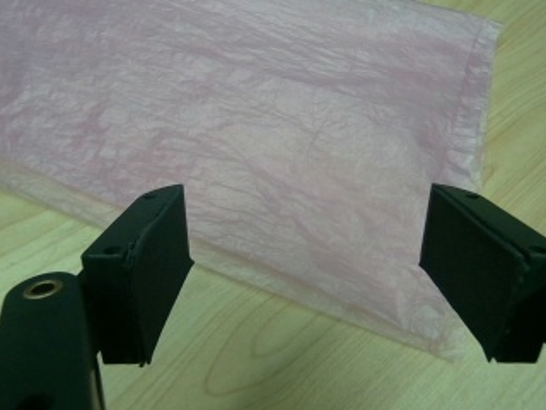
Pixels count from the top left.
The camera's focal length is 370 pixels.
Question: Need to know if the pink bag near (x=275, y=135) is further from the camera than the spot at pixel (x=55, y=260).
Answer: yes

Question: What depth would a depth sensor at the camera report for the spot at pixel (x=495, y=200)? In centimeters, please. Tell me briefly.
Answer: The range from the camera to the spot at pixel (x=495, y=200) is 18.1 centimeters.

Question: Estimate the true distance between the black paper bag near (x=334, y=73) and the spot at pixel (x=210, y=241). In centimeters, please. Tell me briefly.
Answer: This photo doesn't show any black paper bag.

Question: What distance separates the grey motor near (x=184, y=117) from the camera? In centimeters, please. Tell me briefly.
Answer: I don't see a grey motor.

